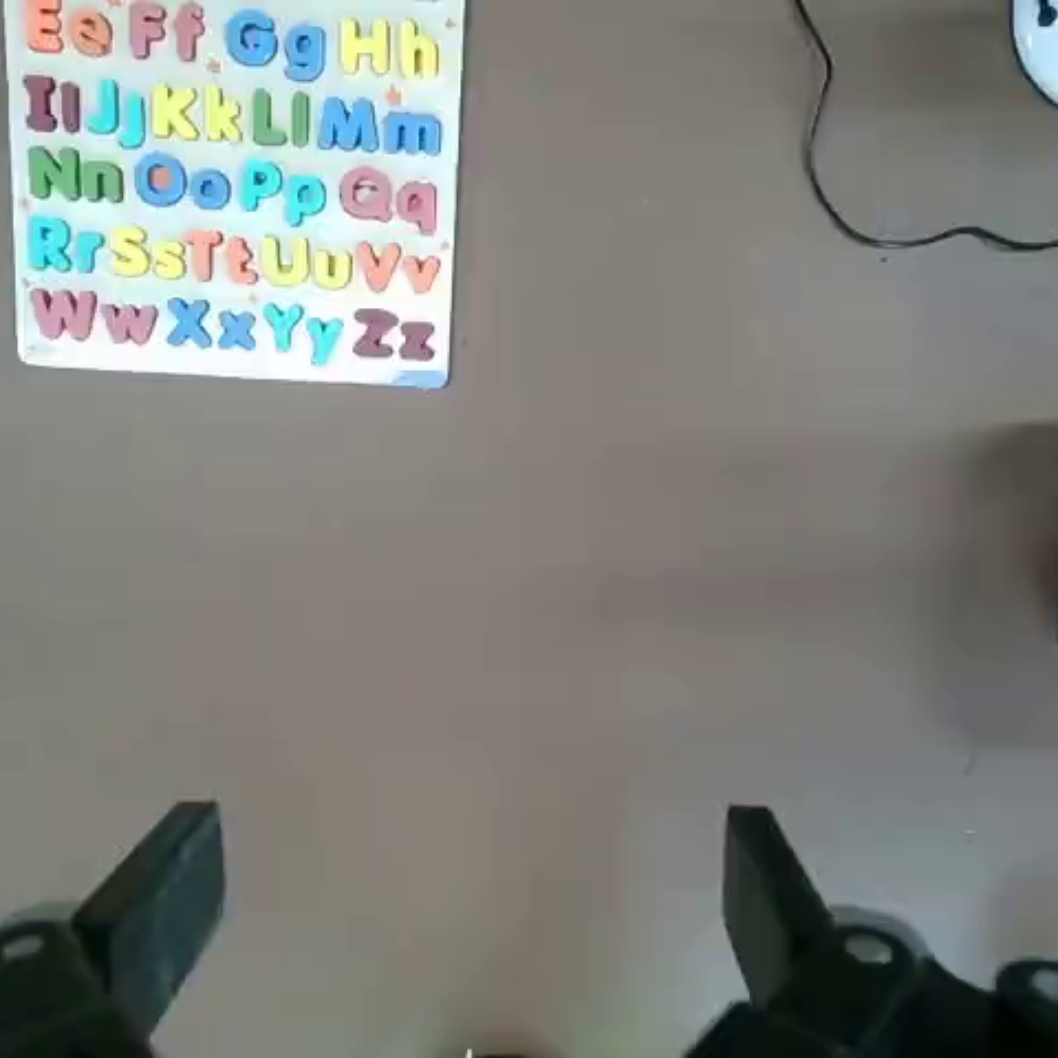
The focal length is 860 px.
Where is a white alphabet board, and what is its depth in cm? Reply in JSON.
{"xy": [236, 199], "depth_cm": 57.9}
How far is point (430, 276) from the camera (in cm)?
59.1
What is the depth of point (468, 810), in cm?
67.0
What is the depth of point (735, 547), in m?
0.64
